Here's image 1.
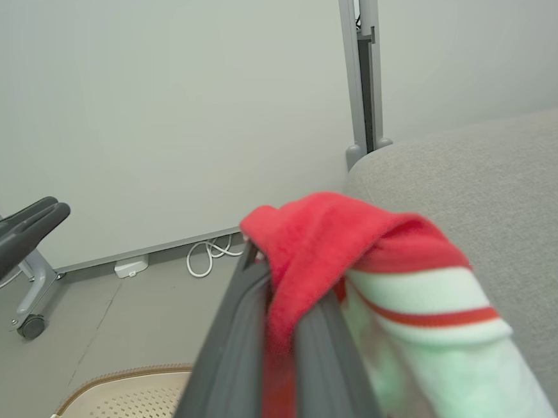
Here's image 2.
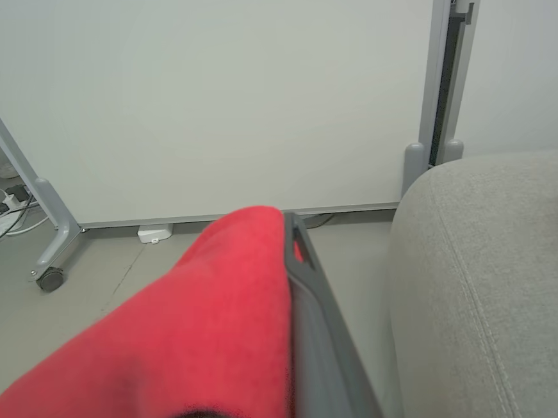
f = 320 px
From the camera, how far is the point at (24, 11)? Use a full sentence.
Measured from the camera, the point at (24, 11) is 566mm away.

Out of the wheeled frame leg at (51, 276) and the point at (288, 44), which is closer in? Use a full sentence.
Out of the wheeled frame leg at (51, 276) and the point at (288, 44), closest to the camera is the point at (288, 44).

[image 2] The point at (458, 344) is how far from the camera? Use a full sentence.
The distance between the lens and the point at (458, 344) is 251mm.

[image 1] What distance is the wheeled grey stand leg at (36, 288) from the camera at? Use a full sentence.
The depth of the wheeled grey stand leg at (36, 288) is 861mm.

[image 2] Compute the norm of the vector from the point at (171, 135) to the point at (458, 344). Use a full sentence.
The direct distance between the point at (171, 135) and the point at (458, 344) works out to 661mm.

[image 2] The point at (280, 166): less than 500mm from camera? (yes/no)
No.

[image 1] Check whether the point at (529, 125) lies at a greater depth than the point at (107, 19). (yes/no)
No.

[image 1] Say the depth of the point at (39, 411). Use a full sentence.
The distance between the lens and the point at (39, 411) is 629mm.

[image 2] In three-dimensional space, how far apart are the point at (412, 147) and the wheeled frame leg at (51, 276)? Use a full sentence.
The point at (412, 147) and the wheeled frame leg at (51, 276) sit about 941mm from each other.

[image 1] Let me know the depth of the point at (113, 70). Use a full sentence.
By my estimate, the point at (113, 70) is 647mm from the camera.

